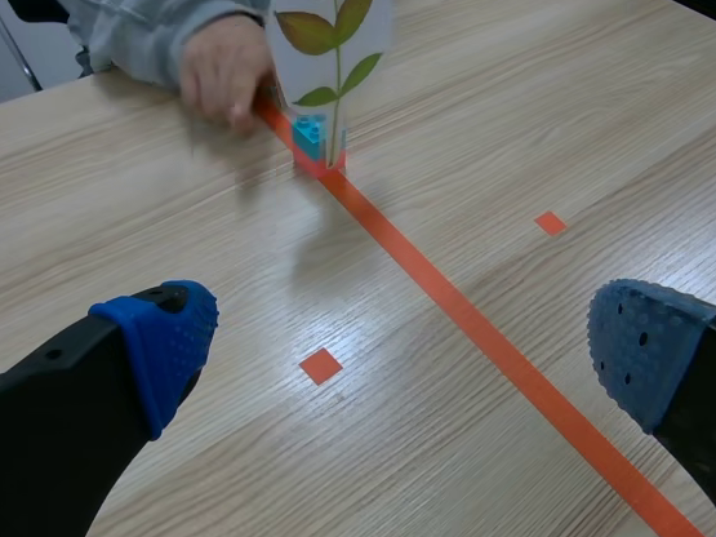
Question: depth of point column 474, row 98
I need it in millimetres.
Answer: 487 millimetres

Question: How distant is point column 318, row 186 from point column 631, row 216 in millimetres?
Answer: 254 millimetres

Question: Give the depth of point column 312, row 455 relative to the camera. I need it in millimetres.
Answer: 288 millimetres

